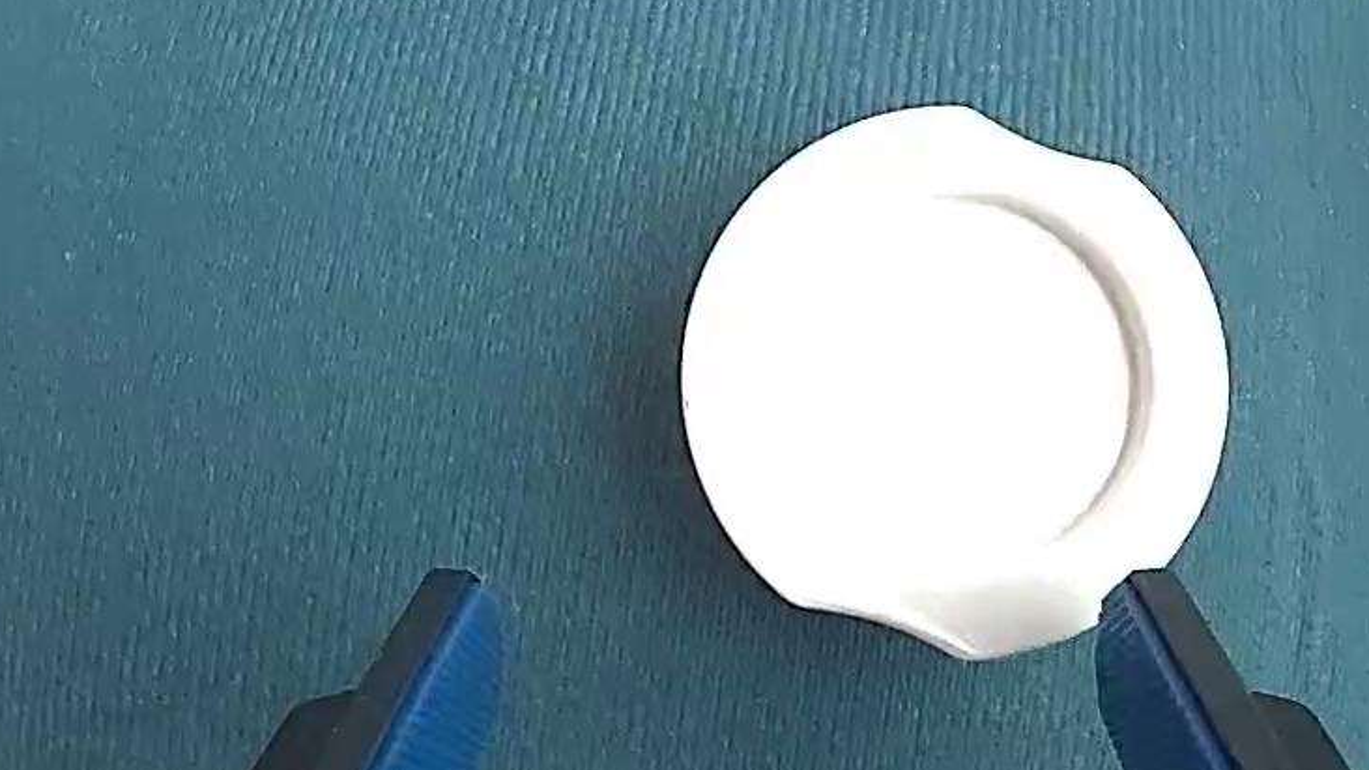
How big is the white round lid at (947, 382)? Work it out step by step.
Real size ≈ 6.7 cm
Edges: (695, 284), (1211, 485)
Size in pixels = sqrt((1211 - 695)^2 + (485 - 284)^2) = 554 px
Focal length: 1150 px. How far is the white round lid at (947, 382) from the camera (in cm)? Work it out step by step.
Distance from the camera = focal length * real size / size in pixels = 1150 * 6.7 / 554 = 13.9 cm
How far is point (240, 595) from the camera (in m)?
0.14
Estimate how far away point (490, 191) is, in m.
0.15
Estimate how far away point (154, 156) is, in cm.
14.7
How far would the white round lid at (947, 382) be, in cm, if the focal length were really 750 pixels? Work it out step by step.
Distance from the camera = focal length * real size / size in pixels = 750 * 6.7 / 554 = 9.1 cm
